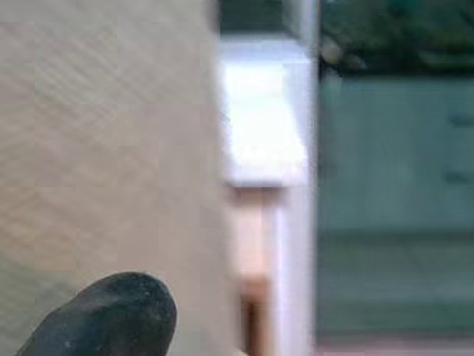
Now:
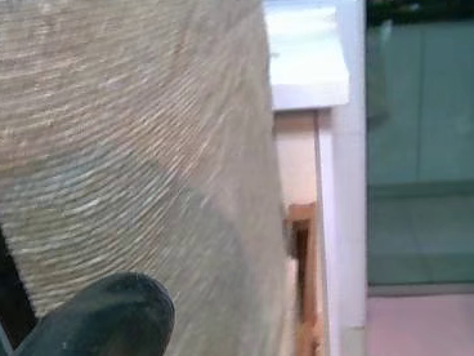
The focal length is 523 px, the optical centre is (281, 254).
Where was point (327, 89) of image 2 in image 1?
[283, 164]
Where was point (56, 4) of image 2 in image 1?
moved
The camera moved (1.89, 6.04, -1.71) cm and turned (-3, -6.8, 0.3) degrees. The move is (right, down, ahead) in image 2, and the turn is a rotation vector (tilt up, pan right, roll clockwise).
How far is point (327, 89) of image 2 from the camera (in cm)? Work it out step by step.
Same point in image 1: (283, 164)
Lens distortion: small
Without the rotation = (283, 164) rotated by (3, 6.8, -0.3) degrees = (345, 135)
Parallax in y = 135 - 89 = 46 px
Pixels from centre = 135 - 254 = -119 px
Depth = (focal length * move down - pixels from centre * move ahead) / parallax = (523 * 6.04 - (-119) * (-1.71)) / 46 = (3158.92 - 203.49) / 46 = 2955.43 / 46 = 64.2 cm
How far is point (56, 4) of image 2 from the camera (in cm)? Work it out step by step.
Same point in image 1: it moved, so can't triangulate
Depth: about 11.4 cm
